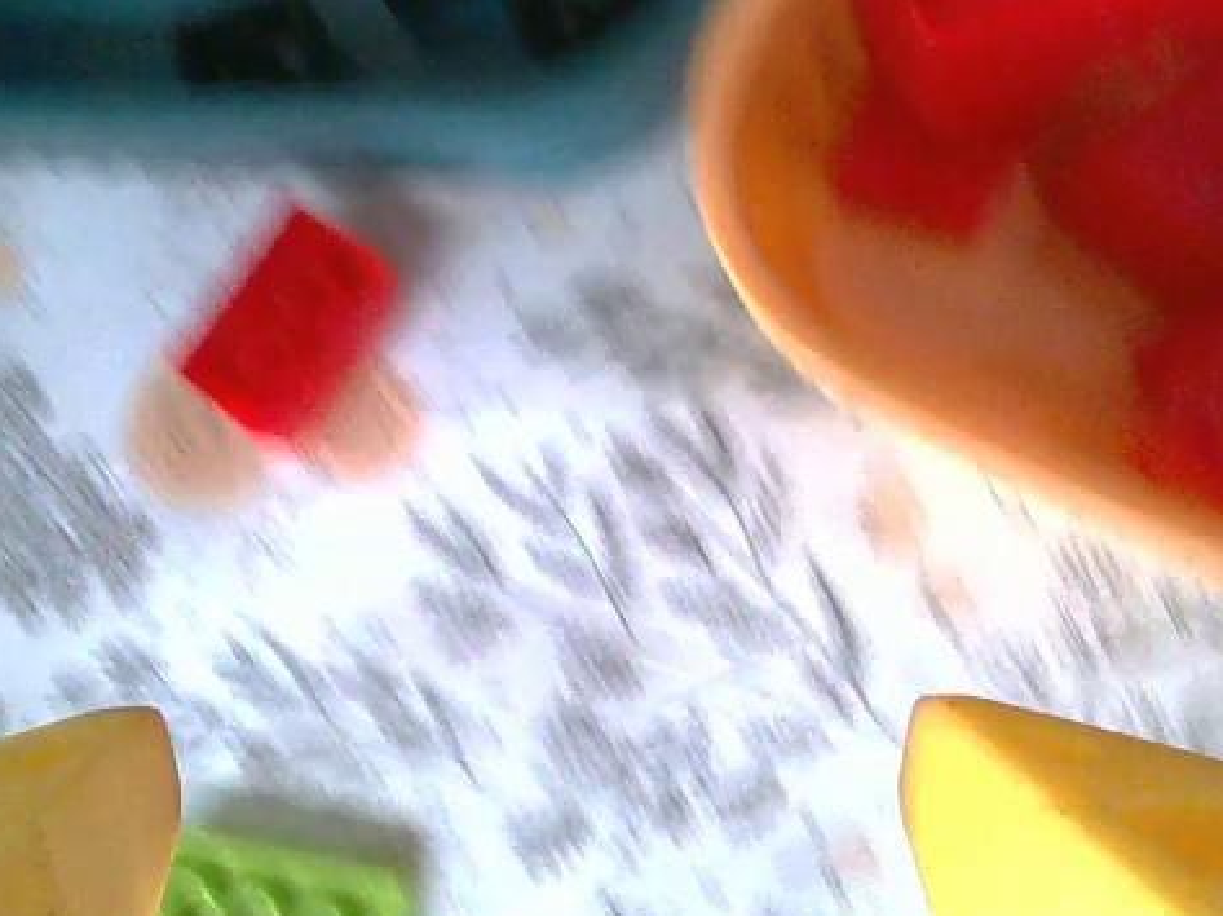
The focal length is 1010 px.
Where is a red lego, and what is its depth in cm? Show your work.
Location: (301, 324)
Endpoints: (232, 415), (361, 243)
Size in pixels = √((361 - 232)² + (415 - 243)²) = 215 px
True size ≈ 4.7 cm
Depth = focal length × true size / size in pixels = 1010 × 4.7 / 215 = 22.1 cm
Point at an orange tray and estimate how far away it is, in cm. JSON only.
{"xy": [991, 350], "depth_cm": 20.6}
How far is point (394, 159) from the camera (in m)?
0.22
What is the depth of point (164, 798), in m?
0.09
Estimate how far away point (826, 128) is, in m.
0.21
